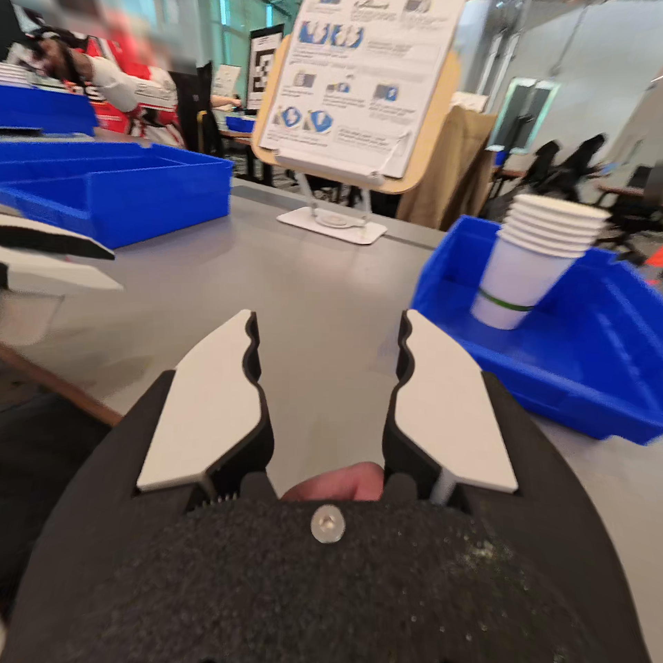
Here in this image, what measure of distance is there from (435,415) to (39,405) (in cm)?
42.3

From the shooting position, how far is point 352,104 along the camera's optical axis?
48.9 centimetres

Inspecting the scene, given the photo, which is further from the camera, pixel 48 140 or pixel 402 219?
pixel 402 219

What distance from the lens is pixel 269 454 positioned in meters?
0.078

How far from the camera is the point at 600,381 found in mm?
283

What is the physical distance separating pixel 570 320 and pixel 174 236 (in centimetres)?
63.7

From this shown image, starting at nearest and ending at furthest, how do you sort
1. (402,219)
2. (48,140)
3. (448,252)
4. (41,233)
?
(41,233)
(448,252)
(48,140)
(402,219)

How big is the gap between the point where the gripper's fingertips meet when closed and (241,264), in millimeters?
328

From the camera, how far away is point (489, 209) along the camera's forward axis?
224.1 centimetres

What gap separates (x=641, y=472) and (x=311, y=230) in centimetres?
58.2

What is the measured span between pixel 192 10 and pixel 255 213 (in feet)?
22.133

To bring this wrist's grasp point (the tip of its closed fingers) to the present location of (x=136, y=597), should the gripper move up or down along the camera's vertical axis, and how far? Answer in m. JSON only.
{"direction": "down", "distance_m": 0.049}

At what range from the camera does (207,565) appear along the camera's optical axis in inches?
1.74

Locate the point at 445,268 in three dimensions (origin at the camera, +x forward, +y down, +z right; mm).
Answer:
(466, -106, 191)

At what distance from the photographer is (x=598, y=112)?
181.44 inches

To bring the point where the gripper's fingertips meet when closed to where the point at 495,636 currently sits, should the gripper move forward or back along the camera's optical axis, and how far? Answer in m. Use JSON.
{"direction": "back", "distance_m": 0.105}

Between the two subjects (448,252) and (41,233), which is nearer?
(41,233)

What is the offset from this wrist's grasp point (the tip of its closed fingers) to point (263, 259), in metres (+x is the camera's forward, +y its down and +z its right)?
(0.307, -0.106, -0.109)

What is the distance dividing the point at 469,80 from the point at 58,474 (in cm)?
695.5

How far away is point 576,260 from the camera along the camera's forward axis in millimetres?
407

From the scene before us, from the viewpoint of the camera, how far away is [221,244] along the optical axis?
47.5cm

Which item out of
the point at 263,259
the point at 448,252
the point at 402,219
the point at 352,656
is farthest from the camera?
the point at 402,219

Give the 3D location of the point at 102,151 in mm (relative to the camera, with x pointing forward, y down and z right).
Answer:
(513, -333, -422)

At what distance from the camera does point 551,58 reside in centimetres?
457.2

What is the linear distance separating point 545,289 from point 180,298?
1.435 feet

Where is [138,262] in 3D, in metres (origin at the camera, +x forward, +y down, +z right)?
(0.385, -0.095, -0.266)

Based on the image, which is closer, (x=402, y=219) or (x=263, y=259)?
(x=263, y=259)
